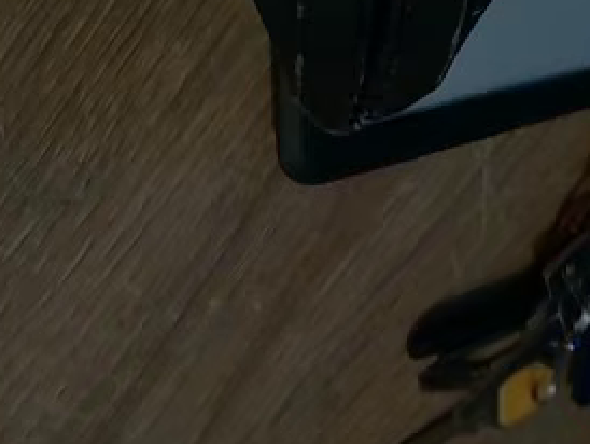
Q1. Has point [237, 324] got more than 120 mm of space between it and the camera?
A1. Yes

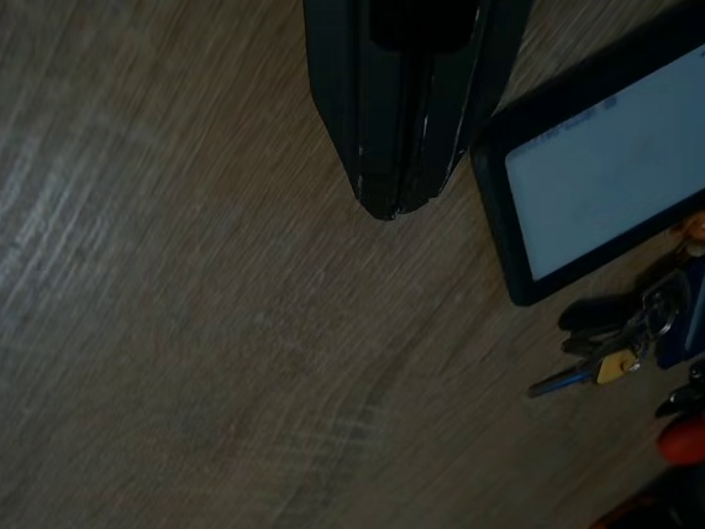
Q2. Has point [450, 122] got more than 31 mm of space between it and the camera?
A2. Yes

